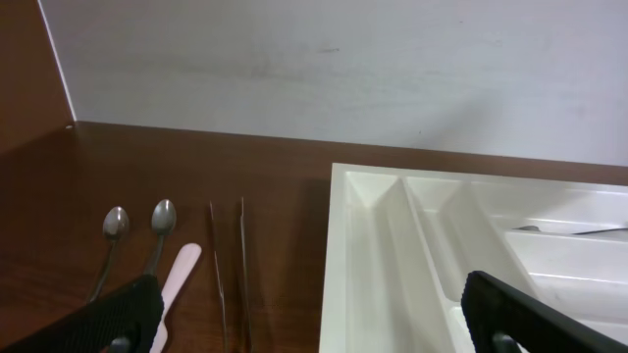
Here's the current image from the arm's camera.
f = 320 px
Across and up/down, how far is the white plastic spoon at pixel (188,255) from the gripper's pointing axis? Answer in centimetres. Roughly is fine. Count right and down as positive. -13, 15
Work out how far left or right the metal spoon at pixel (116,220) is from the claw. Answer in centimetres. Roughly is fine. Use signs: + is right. -23
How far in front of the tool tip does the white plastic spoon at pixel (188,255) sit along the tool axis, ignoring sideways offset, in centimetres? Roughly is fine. 19
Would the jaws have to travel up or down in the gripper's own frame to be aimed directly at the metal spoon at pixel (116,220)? down
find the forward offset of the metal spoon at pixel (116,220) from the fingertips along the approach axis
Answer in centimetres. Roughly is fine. 23
